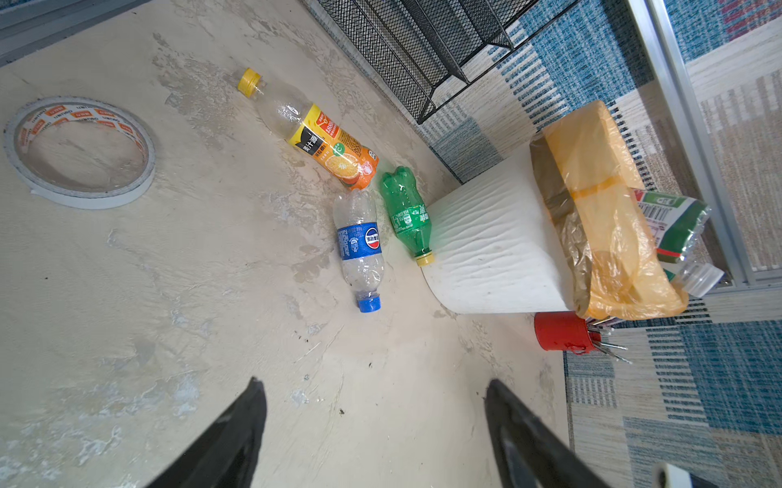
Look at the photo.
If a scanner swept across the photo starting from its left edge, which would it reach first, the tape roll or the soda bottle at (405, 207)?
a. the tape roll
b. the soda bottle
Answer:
a.
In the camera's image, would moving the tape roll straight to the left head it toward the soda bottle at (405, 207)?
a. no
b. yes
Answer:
a.
